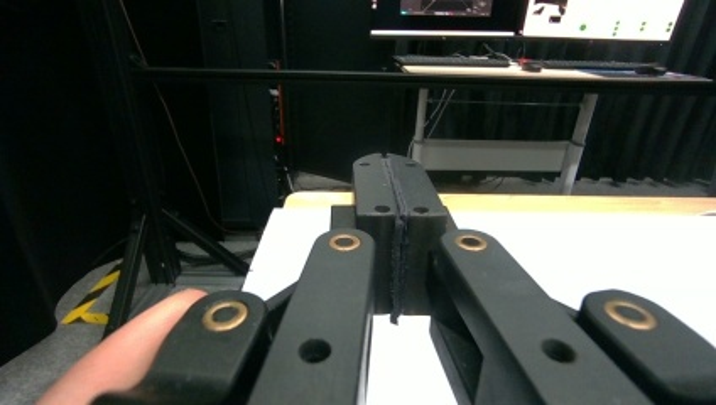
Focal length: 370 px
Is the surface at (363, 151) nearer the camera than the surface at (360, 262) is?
Nope.
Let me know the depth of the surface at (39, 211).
106.2 cm.
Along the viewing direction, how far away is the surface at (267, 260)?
35.4 cm.
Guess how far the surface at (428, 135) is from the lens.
223.6 cm.
